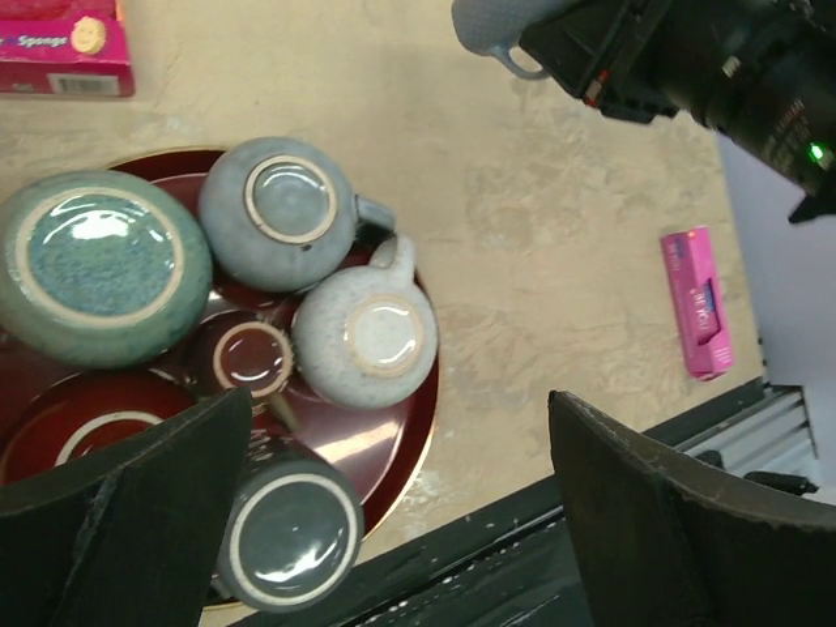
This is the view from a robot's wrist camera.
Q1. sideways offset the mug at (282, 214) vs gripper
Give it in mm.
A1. 73 left

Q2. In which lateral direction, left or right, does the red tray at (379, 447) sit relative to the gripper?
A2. left

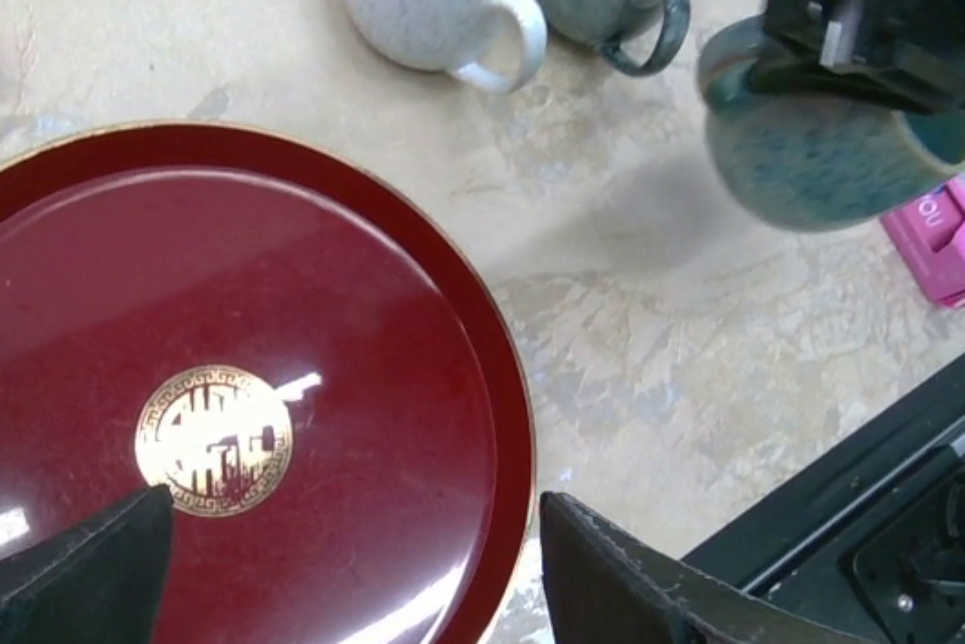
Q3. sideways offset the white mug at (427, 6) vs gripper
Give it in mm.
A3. 27 right

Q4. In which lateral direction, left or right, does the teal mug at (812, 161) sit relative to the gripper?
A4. right

